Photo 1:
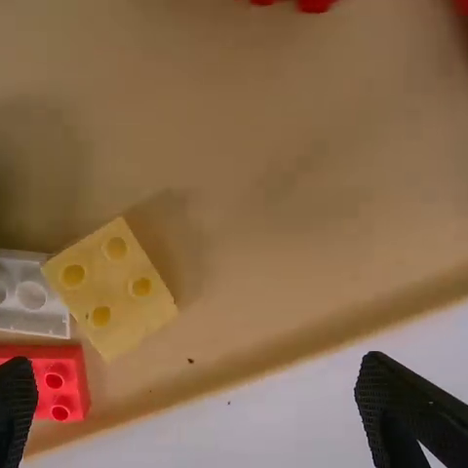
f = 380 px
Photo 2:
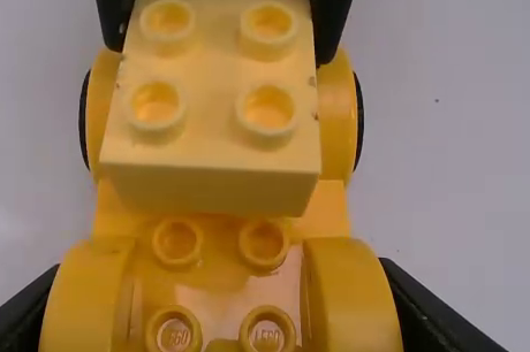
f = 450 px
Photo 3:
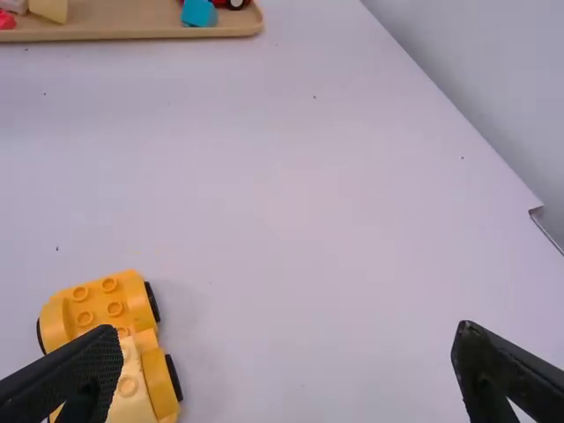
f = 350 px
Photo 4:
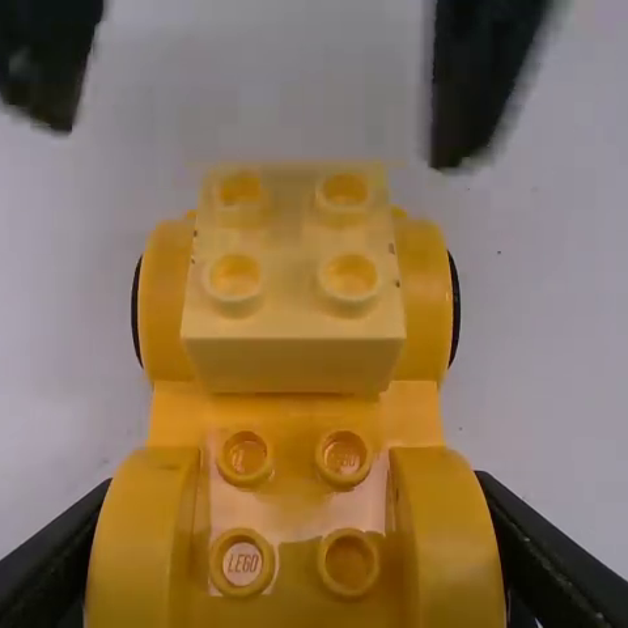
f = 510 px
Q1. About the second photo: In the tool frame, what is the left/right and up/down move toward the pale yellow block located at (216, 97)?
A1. Slide 1 mm left and 45 mm up.

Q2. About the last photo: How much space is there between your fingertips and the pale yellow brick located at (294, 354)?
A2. Around 35 mm to the pale yellow brick located at (294, 354).

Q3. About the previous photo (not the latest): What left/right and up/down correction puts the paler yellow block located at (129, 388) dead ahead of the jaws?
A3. Move 76 mm left and 77 mm down.

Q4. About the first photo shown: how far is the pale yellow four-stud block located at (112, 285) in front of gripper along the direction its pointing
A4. About 41 mm, forward only.

